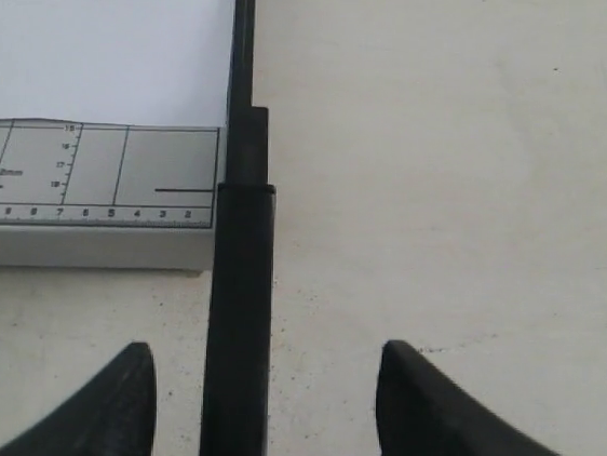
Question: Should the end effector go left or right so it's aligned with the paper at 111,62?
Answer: left

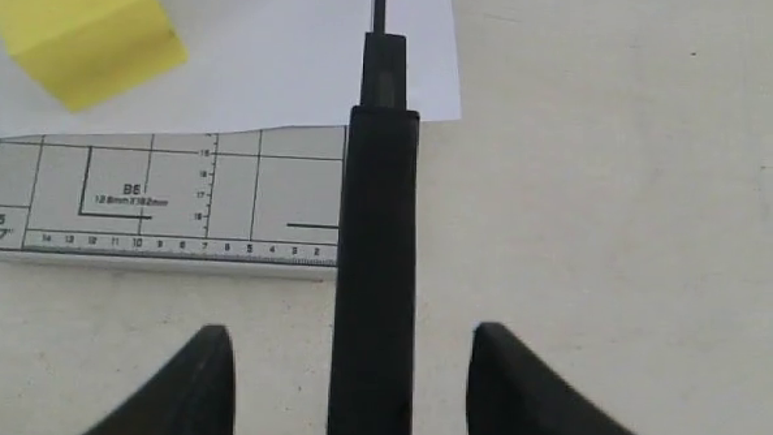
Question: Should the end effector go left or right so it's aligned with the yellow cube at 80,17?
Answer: left

